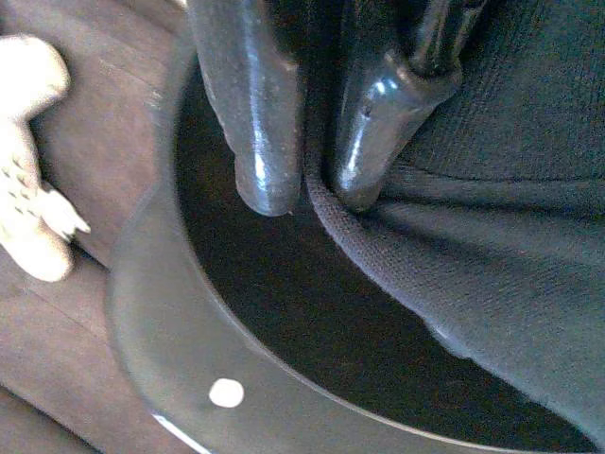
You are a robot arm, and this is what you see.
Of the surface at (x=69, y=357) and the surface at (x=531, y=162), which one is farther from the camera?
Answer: Farther: the surface at (x=69, y=357)
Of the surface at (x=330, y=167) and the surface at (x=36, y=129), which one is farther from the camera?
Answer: Farther: the surface at (x=36, y=129)
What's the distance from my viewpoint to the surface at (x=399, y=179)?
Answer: About 9.2cm from the camera.
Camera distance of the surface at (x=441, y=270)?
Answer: It's about 8.6cm away.
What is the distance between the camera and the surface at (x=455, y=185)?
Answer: The surface at (x=455, y=185) sits about 9.0cm away.
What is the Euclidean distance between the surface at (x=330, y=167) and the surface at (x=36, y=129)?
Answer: About 49.2cm, straight-line.
